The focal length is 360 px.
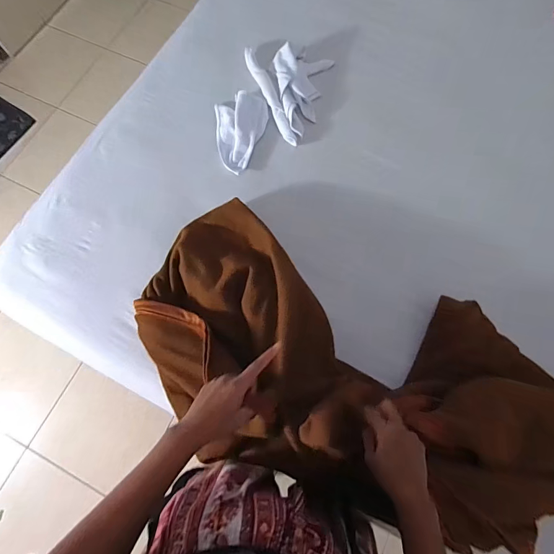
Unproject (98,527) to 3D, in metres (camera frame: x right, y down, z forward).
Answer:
(-0.181, 0.254, 0.391)

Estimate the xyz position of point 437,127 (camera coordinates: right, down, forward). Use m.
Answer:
(0.532, -0.494, 1.157)

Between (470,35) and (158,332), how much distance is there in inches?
51.83

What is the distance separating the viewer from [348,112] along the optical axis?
3.245ft

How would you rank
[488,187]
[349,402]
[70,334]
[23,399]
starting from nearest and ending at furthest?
[349,402] < [70,334] < [488,187] < [23,399]

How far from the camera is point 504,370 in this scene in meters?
0.718

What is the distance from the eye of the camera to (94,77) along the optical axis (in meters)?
1.828

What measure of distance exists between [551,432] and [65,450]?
1.473 metres

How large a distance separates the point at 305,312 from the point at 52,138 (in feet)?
5.816

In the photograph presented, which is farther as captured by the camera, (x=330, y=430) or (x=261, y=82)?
(x=261, y=82)

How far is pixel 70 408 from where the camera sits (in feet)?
4.527

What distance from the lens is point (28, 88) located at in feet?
5.797

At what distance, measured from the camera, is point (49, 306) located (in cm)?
87.8

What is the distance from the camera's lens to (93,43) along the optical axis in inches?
71.20

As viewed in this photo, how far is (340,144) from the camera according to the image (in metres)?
0.967

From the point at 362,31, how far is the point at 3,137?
169.5cm

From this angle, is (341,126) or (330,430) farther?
(341,126)

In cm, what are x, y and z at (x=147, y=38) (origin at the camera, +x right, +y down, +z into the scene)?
(-69.8, -129.3, 189.7)

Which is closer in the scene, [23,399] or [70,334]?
[70,334]

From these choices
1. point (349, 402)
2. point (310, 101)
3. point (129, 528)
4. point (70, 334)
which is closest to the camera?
point (129, 528)

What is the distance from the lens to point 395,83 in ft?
3.448

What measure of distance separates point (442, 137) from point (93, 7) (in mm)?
1894

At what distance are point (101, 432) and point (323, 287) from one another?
1.011 m
